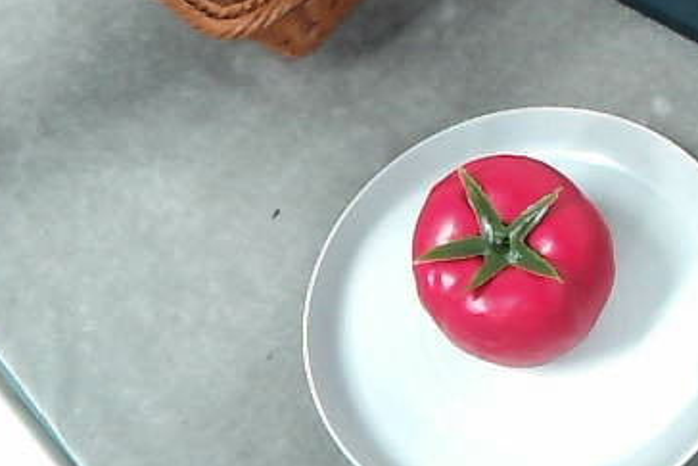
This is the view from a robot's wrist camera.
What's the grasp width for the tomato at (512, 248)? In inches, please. That'd be about 2.8 in.
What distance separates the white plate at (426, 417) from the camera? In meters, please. Its depth is about 0.363 m.
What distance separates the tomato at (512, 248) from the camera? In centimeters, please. Depth: 31.1 cm.
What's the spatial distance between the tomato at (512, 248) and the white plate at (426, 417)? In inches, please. Roughly 3.5 in in a straight line.
